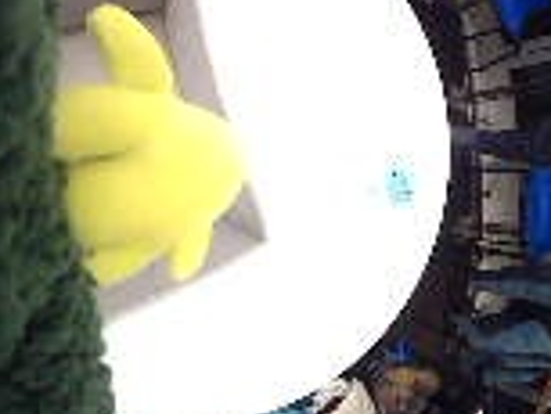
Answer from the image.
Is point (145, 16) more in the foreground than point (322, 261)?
yes
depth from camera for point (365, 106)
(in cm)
48.0
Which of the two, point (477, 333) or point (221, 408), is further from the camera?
point (477, 333)
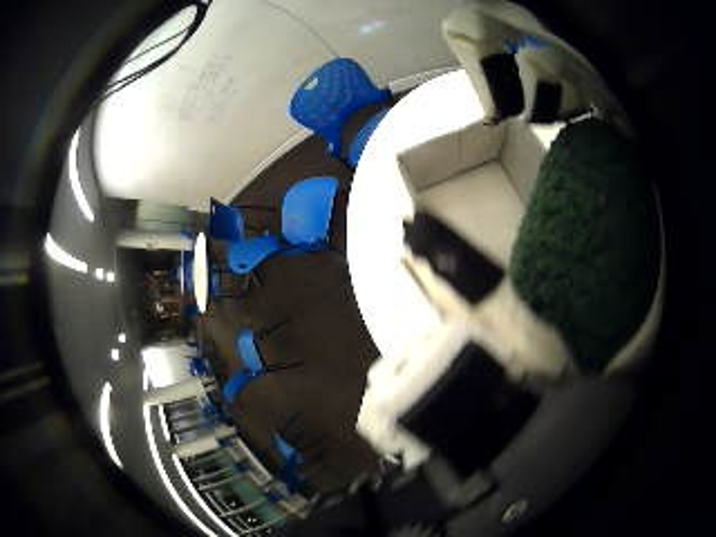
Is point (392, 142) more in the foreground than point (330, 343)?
yes
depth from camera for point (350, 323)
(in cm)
149.9
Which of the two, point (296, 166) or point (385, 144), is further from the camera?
point (296, 166)
